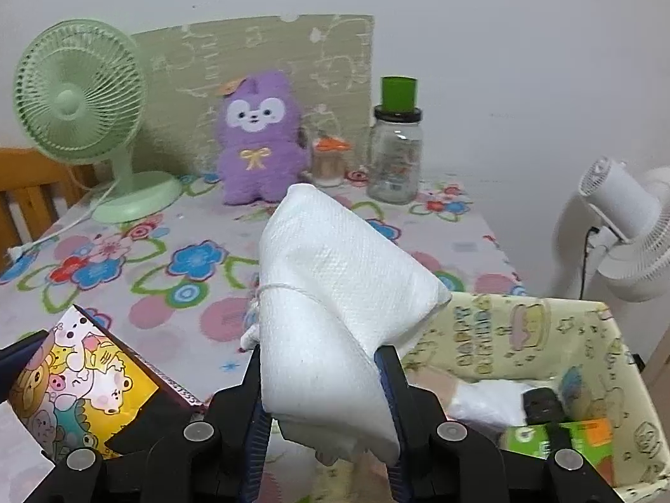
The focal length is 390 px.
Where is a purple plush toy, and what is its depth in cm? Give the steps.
Location: (261, 160)
Endpoints: (218, 139), (298, 134)
Size in pixels = sqrt((298 - 218)^2 + (139 - 134)^2) = 80 px
Actual size: about 12.6 cm
Distance = focal length * actual size / size in pixels = 390 * 12.6 / 80 = 61.4 cm
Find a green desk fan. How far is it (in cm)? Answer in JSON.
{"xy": [81, 77], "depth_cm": 40.2}
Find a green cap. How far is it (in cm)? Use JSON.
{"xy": [395, 89], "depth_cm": 50.7}
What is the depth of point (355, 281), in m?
0.12
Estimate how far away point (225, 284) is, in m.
0.43
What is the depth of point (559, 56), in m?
0.57
